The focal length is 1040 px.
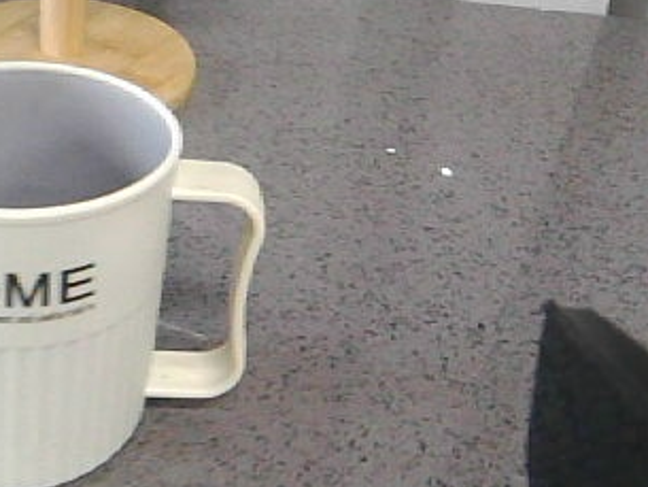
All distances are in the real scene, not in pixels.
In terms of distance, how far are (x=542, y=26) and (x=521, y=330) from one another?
0.29 metres

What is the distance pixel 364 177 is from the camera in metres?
0.46

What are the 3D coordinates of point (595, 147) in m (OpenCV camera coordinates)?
(0.132, -0.047, 0.518)

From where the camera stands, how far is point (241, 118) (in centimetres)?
49.4

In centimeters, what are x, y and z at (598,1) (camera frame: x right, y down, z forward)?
(17.0, -15.0, 65.2)

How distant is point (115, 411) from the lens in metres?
0.30

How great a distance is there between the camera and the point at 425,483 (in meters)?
0.33

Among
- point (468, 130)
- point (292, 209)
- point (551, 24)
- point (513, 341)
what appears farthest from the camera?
point (551, 24)

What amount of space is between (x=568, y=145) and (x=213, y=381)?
0.26m

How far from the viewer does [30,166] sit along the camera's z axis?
0.32m

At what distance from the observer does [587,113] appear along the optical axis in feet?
1.79

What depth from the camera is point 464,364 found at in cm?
37.3

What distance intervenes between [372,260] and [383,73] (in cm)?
16.8

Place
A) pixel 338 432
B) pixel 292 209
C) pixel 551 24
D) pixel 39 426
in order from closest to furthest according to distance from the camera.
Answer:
pixel 39 426, pixel 338 432, pixel 292 209, pixel 551 24

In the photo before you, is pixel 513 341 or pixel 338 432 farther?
pixel 513 341

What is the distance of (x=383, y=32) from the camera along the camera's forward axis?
0.60 metres

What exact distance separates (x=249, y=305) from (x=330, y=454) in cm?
7.2

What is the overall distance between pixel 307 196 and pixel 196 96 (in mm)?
97

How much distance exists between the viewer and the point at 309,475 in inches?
12.67

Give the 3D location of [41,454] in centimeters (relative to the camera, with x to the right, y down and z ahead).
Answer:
(-7.7, 5.7, 29.0)

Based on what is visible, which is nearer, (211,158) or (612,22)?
(211,158)

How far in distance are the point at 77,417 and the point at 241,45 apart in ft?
1.02

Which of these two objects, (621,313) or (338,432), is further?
(621,313)
